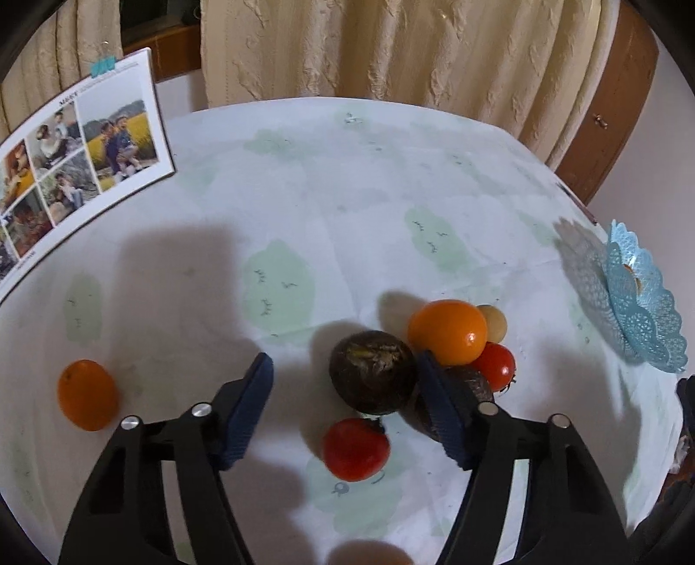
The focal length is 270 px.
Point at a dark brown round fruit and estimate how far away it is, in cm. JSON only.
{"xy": [372, 369], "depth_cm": 11.0}
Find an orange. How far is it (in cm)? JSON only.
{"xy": [452, 328], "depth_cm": 11.5}
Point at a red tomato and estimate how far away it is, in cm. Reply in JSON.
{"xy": [355, 444], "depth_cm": 9.1}
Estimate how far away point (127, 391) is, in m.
0.103
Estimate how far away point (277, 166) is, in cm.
22.3
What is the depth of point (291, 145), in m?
0.247
